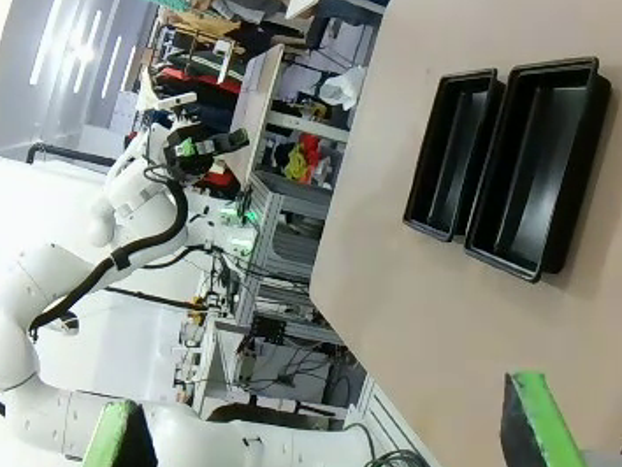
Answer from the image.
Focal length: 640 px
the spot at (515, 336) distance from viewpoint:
54.0 cm.
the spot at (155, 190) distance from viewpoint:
111.1 cm.
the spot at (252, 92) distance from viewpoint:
295.2 cm.
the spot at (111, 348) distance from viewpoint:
271.5 cm.
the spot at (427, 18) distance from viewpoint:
93.5 cm.
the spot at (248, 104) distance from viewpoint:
293.8 cm.
